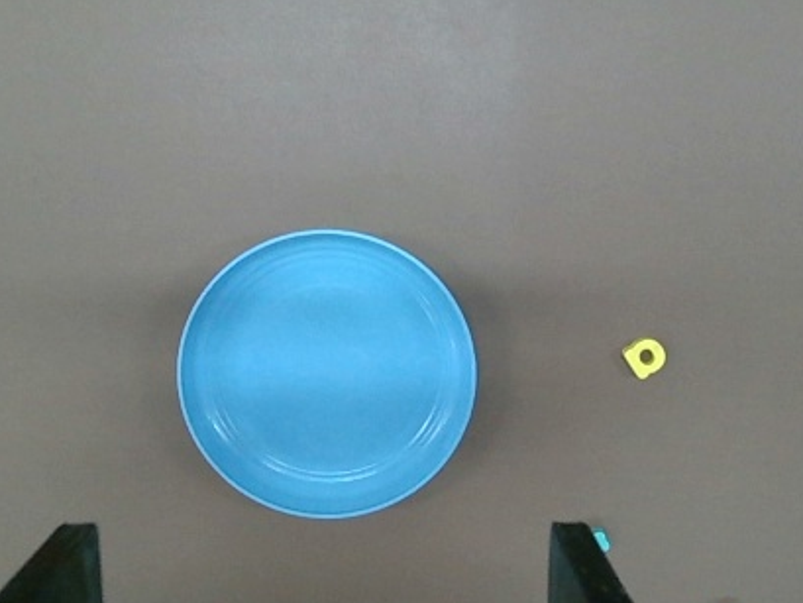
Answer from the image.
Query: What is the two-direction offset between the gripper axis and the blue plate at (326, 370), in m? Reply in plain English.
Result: To center the blue plate at (326, 370) on the tool axis, the gripper moves 0.024m left and 0.051m down.
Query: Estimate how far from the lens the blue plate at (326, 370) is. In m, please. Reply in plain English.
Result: The camera is separated from the blue plate at (326, 370) by 0.526m.
